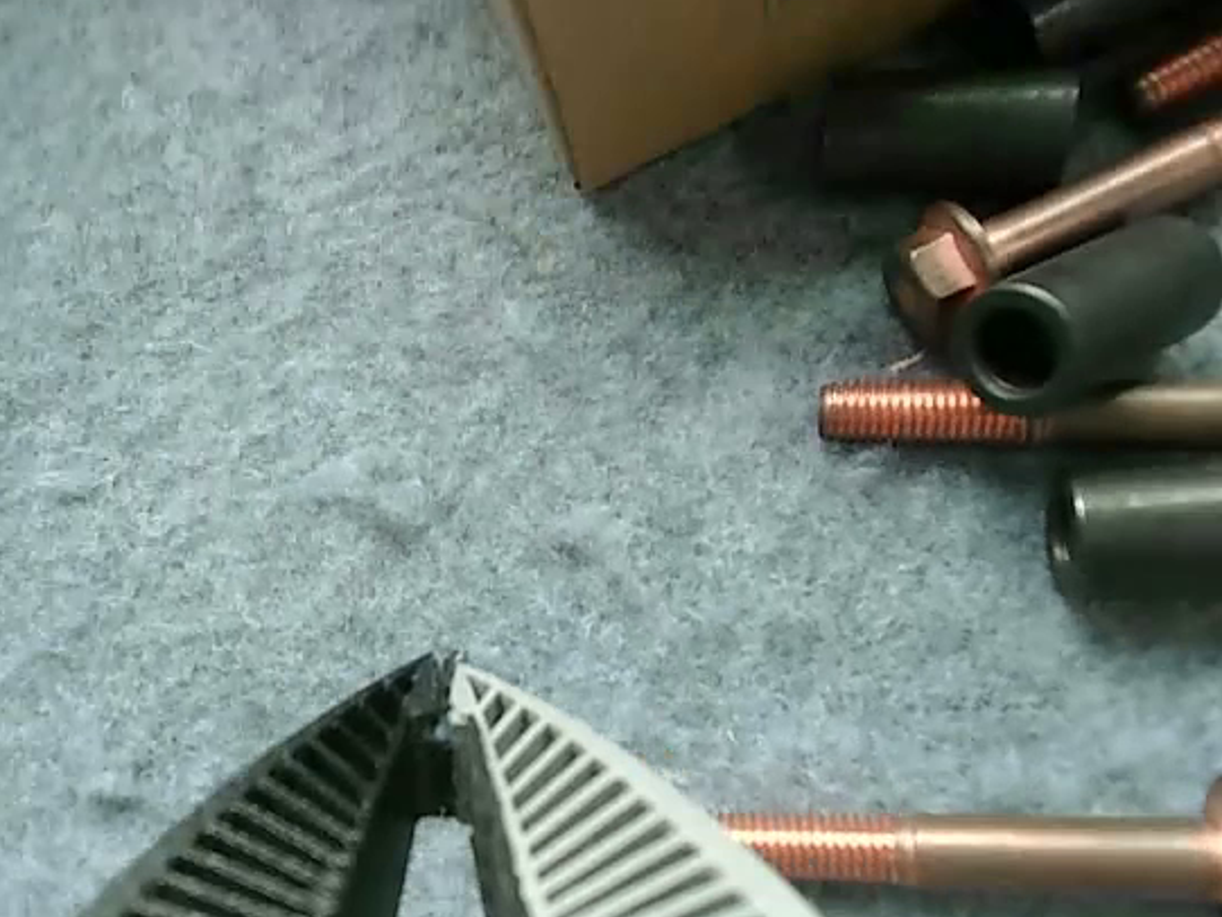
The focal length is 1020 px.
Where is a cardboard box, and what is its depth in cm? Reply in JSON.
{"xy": [644, 66], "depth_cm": 14.7}
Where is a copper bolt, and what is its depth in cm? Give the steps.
Position in the image: (956, 254)
Opposite edges: (892, 299), (1199, 125)
Size in pixels = sqrt((1199 - 892)**2 + (299 - 125)**2) = 353 px
Real size ~ 4.8 cm
Distance = focal length * real size / size in pixels = 1020 * 4.8 / 353 = 13.9 cm
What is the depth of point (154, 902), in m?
0.088
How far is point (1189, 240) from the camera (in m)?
0.133
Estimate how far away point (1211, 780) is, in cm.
13.1
